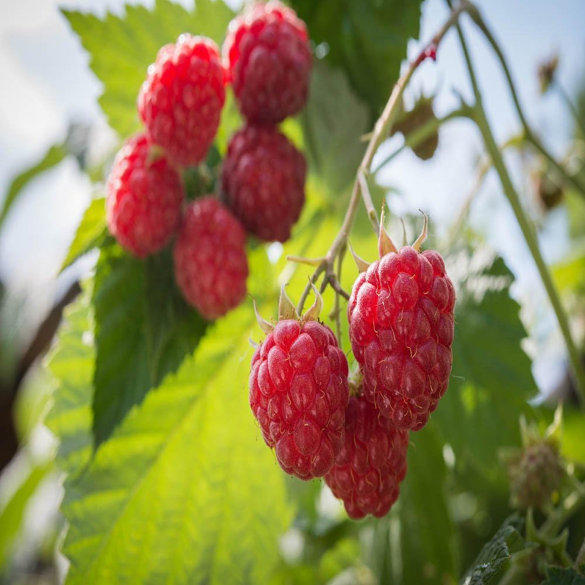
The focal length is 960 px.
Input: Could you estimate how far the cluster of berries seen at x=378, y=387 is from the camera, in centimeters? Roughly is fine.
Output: 17 cm
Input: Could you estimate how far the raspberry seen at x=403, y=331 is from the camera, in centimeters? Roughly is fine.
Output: 17 cm
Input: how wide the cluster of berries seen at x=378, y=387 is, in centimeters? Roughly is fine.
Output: 3 cm
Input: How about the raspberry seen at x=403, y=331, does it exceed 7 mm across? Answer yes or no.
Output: Yes
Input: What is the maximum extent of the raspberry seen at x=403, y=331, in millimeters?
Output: 38 mm
